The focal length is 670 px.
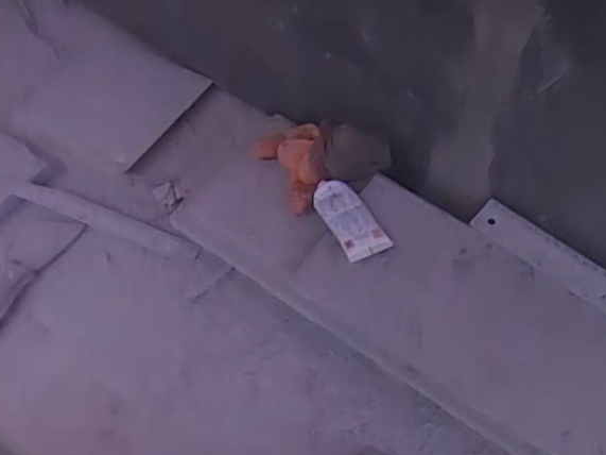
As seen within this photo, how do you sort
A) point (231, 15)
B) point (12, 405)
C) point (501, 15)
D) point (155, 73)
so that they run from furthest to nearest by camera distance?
1. point (155, 73)
2. point (231, 15)
3. point (12, 405)
4. point (501, 15)

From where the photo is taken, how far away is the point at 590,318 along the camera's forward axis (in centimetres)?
58.2

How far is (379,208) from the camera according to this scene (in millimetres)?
638

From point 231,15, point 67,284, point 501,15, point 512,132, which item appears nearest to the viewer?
point 501,15

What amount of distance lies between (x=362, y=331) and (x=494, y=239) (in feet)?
0.500

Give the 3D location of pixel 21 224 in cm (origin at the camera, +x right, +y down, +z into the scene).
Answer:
(-30.8, -0.3, 76.0)

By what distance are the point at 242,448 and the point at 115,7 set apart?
71.0 cm

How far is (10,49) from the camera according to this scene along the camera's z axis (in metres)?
1.016

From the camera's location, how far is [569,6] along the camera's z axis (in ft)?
1.502

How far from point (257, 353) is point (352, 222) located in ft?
0.524

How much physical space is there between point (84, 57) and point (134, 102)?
0.381 ft

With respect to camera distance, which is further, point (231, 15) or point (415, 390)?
point (231, 15)

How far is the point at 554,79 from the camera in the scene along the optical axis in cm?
50.7

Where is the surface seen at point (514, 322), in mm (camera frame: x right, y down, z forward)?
(193, 87, 601)

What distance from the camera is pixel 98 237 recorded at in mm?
760

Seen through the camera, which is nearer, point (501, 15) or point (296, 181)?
point (501, 15)

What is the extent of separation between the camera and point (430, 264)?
62.0 centimetres

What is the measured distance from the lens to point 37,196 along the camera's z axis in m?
0.774

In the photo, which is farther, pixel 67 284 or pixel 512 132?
pixel 67 284

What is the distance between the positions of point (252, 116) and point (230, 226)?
13.7 cm

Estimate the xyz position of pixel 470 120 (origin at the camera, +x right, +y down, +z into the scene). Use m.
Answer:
(0.154, -0.098, 0.605)

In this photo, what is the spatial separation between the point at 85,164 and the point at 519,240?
0.512m

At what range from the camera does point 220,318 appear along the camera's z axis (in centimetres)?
68.7
